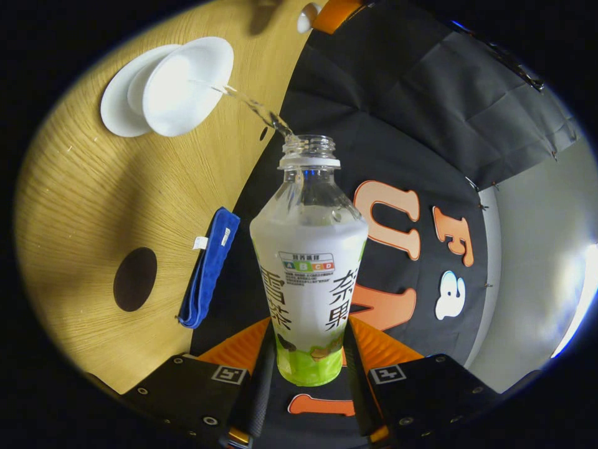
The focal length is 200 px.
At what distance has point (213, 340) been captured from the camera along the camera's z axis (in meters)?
0.442

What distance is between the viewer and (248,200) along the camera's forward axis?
22.99 inches

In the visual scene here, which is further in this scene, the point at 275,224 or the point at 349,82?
the point at 349,82

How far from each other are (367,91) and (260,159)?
0.529 meters

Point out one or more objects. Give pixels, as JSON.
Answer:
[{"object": "water bottle", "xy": [309, 262]}]

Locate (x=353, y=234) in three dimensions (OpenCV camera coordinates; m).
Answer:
(0.023, 0.005, 0.081)

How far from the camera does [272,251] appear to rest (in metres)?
0.084

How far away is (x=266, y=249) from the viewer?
86mm

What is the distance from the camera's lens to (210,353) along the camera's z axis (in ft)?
0.268

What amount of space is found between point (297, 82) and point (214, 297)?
0.863m

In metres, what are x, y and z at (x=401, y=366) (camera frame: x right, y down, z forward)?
(0.047, 0.074, 0.061)

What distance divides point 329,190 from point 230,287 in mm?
504

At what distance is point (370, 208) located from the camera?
0.644m

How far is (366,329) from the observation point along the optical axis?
11.0 cm

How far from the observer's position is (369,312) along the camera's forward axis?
0.516 meters

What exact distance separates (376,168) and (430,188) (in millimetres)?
321

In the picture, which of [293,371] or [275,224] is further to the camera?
[293,371]

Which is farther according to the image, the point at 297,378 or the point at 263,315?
the point at 263,315
